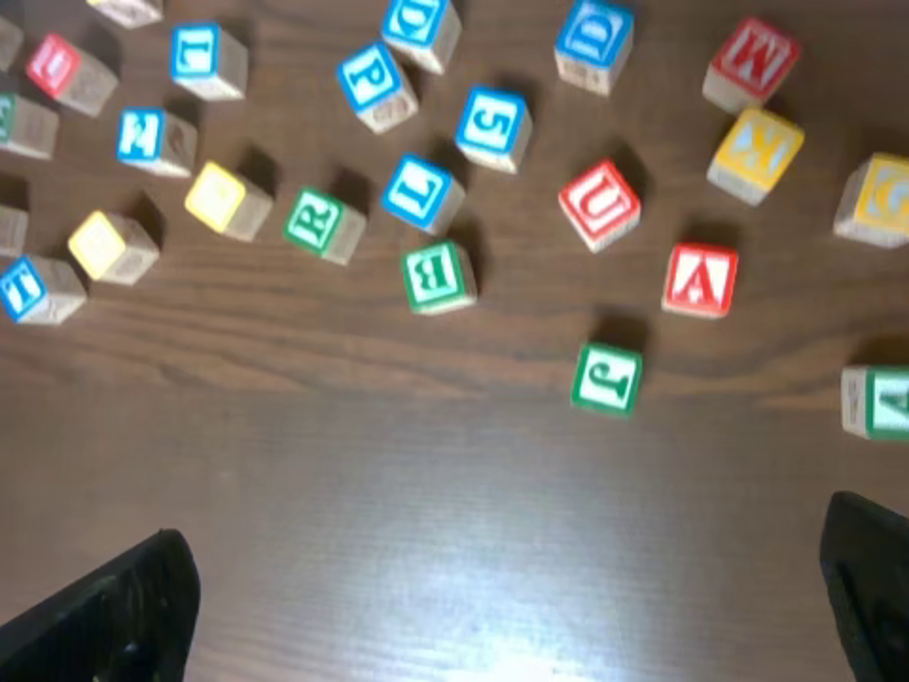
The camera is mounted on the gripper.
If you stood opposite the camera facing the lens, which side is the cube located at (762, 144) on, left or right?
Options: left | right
left
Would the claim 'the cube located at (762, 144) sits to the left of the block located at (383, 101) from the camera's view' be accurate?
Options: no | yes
no
